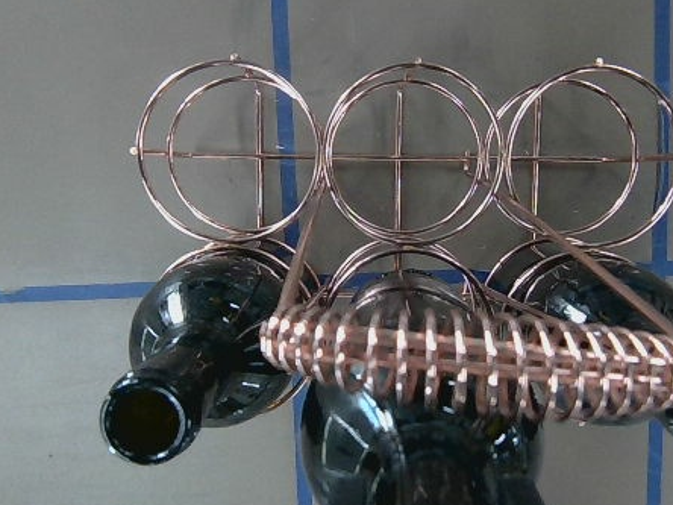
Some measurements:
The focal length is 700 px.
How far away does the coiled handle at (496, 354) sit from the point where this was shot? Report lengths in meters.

Estimated at 0.127 meters.

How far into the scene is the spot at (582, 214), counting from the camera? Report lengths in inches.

Looks like 17.3 inches.

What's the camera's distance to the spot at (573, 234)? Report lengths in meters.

0.439 meters from the camera.

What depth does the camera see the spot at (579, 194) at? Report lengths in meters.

Maybe 0.439 meters.

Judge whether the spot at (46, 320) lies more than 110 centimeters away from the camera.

no

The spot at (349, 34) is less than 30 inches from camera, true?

yes

